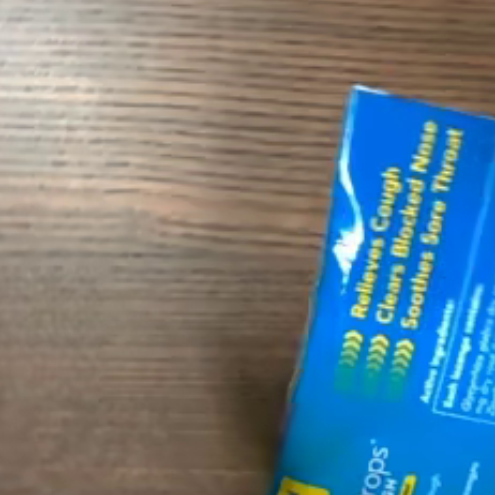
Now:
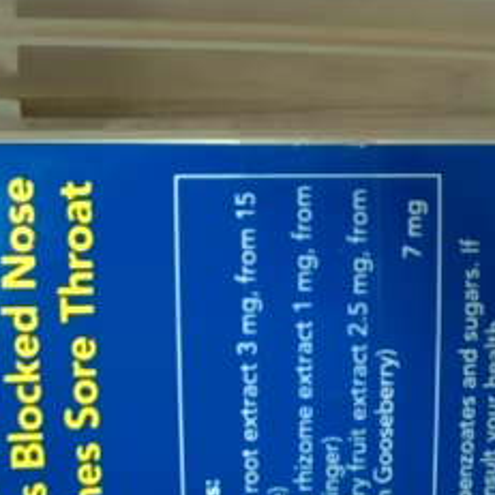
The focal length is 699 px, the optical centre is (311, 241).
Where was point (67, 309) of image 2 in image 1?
moved
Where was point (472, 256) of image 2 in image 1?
moved
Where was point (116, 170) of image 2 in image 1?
moved
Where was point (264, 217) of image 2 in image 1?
moved
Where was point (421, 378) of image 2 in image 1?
moved
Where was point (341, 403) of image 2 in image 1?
moved
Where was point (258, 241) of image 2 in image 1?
moved
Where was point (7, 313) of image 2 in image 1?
moved
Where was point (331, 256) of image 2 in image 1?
moved
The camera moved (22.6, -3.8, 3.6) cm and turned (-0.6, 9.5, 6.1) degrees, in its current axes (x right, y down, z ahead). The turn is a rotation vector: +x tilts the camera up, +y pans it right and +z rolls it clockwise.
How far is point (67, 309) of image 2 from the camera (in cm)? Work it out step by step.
Same point in image 1: it moved, so can't triangulate
Estimated depth ≈ 6.0 cm
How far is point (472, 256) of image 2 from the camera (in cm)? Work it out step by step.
Same point in image 1: it moved, so can't triangulate
Estimated depth ≈ 6.3 cm
